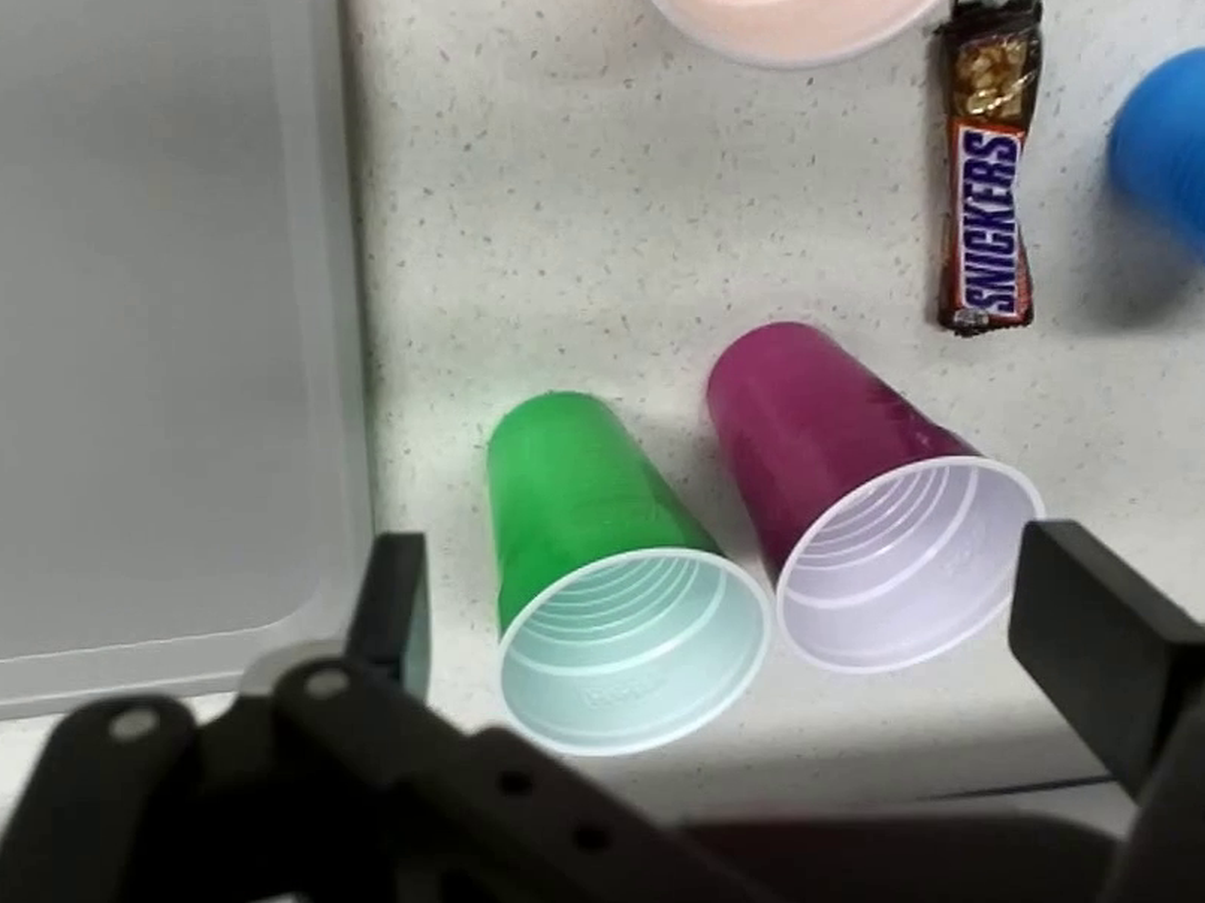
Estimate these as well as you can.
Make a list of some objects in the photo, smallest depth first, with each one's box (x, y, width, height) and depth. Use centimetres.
1. green plastic cup: [487, 393, 284, 362], 40.7 cm
2. purple plastic cup: [707, 323, 335, 350], 40.7 cm

